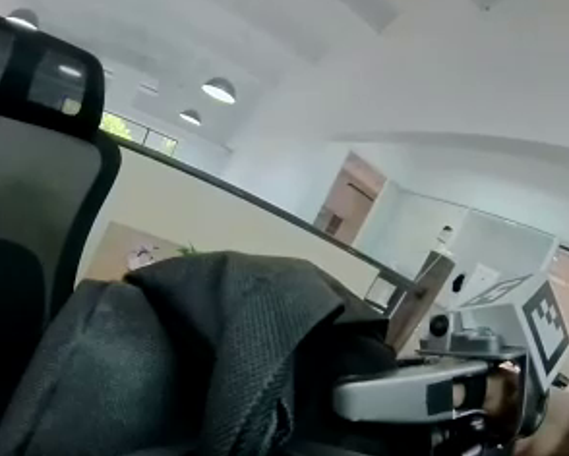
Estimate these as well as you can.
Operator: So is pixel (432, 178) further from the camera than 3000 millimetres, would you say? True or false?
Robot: True.
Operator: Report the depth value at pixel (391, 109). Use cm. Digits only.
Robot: 282.9
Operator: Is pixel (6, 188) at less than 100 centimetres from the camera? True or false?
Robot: True.
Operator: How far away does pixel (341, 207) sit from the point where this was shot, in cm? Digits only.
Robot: 436.2
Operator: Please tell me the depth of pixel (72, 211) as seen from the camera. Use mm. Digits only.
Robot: 537
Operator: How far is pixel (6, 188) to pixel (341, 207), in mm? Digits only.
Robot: 4168
